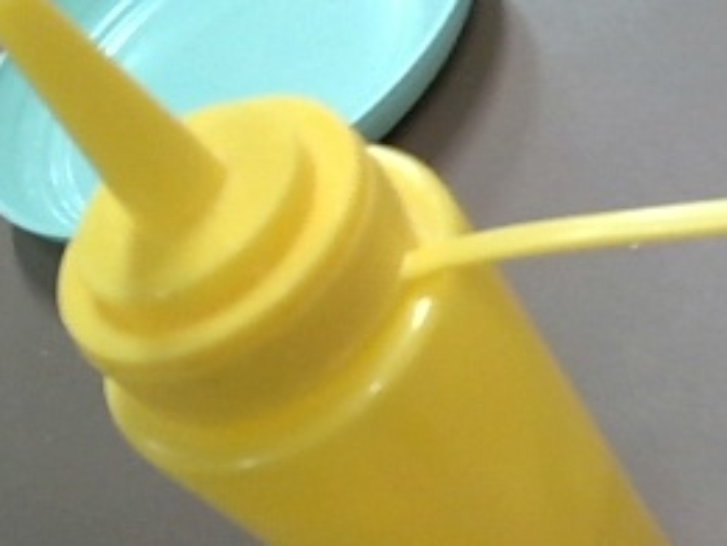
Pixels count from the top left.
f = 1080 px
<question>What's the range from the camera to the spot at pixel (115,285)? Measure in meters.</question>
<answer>Roughly 0.117 m.</answer>
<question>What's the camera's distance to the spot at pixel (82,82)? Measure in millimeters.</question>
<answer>107 mm.</answer>
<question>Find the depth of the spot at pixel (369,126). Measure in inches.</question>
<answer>I'd estimate 13.1 in.</answer>
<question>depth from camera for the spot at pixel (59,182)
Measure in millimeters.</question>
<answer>Around 412 mm.</answer>
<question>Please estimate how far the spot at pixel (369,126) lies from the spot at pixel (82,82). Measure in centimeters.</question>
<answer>About 22.9 cm.</answer>
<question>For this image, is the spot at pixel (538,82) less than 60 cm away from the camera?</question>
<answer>Yes</answer>
